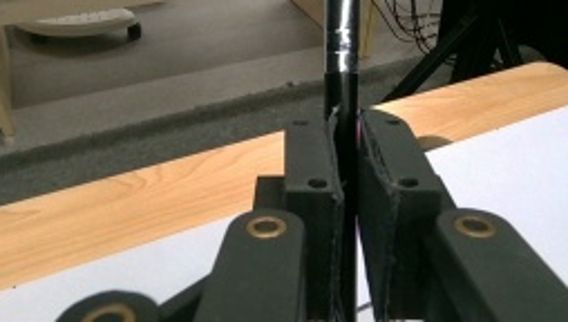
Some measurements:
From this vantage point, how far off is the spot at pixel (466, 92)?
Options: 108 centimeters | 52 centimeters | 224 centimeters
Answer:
52 centimeters
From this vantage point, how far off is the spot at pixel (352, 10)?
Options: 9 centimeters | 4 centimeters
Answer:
9 centimeters
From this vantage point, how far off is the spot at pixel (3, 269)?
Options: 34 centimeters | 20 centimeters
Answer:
34 centimeters
